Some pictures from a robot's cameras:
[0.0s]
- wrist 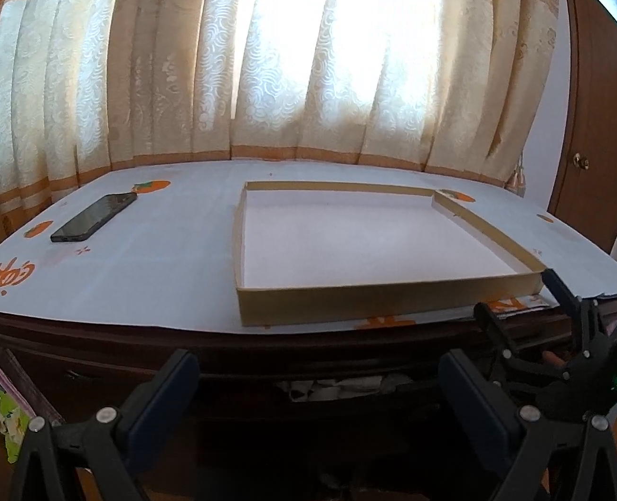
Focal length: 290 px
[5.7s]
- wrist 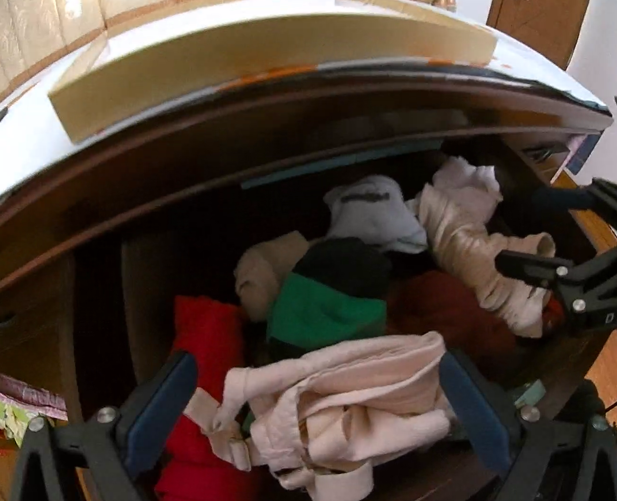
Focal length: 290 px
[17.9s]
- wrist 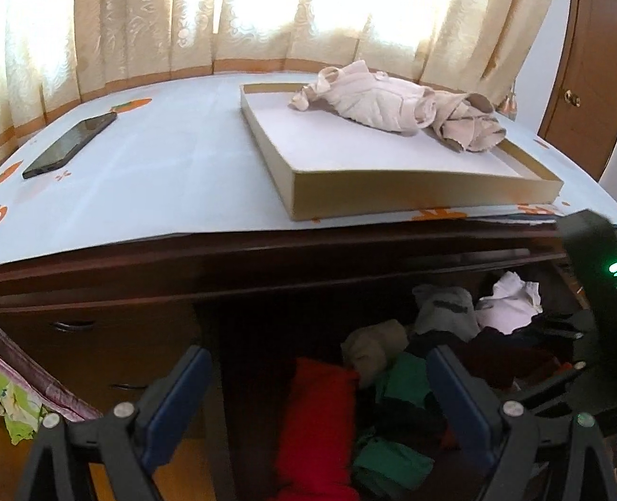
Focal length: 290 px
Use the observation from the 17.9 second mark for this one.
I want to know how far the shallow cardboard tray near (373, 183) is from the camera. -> About 5.8in
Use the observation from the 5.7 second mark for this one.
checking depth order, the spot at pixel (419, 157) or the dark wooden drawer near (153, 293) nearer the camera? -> The dark wooden drawer near (153, 293)
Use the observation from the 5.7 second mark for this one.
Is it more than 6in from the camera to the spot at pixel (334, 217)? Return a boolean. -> True
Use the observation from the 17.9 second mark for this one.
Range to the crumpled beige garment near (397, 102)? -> About 10.0in
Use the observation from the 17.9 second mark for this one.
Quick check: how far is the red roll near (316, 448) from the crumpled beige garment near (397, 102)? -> About 12.1in
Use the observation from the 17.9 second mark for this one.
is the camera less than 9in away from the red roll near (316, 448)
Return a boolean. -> True
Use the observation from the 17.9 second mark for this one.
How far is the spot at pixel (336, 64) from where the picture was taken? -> About 21.9in
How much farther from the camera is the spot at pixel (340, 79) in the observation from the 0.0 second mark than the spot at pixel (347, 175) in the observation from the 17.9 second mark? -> 16.6in
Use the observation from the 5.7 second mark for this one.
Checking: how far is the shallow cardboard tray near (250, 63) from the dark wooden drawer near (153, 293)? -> About 7.9in
